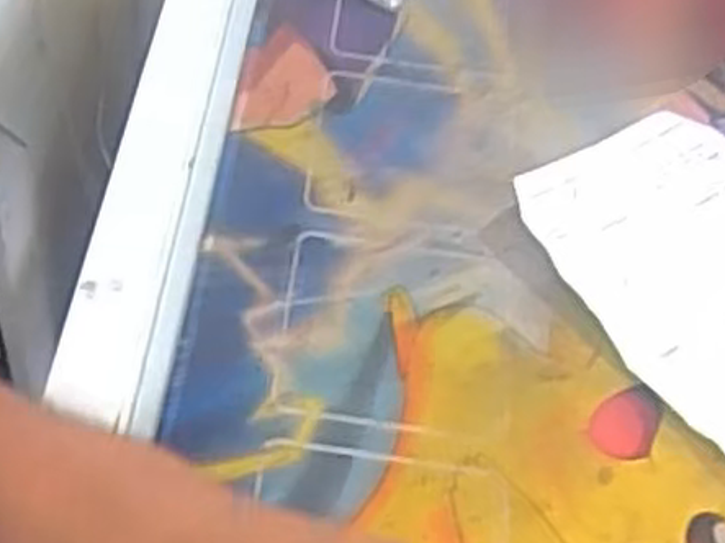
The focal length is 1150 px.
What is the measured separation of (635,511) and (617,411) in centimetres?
3.4

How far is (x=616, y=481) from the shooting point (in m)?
0.369

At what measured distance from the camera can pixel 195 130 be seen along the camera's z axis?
436 mm

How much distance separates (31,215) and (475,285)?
2.116 feet

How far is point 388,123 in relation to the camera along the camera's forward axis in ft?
1.478

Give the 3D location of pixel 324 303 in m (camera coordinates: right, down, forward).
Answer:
(-0.013, 0.011, 0.397)

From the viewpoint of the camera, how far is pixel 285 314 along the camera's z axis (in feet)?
1.287

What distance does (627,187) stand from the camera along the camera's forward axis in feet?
1.411

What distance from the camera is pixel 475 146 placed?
0.447 m

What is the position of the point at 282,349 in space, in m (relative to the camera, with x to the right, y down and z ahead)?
(-0.027, 0.025, 0.384)

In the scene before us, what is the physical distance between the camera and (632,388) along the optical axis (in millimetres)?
391

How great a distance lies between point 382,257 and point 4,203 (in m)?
0.585

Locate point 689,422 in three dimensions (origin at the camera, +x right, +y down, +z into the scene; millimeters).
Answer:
(105, 48, 380)

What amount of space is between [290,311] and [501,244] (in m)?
0.083

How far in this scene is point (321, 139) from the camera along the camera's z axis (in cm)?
43.8

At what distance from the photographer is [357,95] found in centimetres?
45.6
